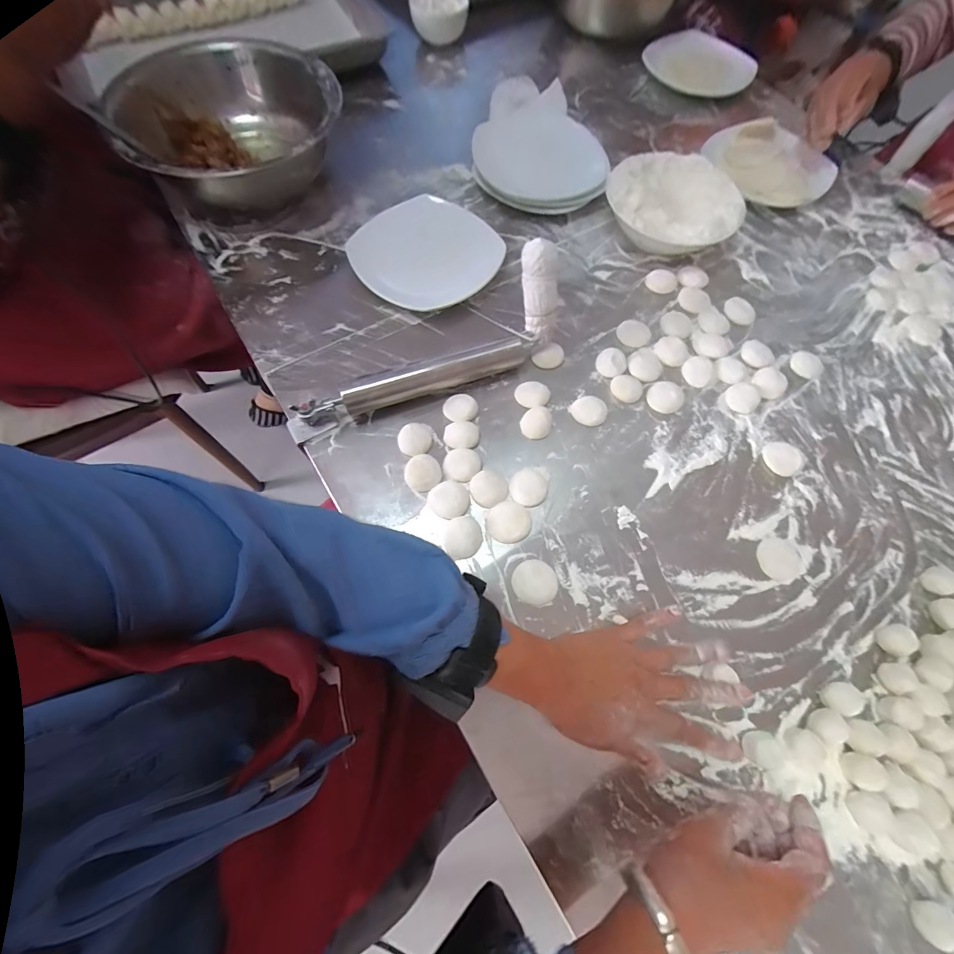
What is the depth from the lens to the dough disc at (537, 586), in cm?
39.3
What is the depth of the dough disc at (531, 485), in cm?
42.8
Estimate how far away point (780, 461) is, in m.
0.454
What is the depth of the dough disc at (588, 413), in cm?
46.5
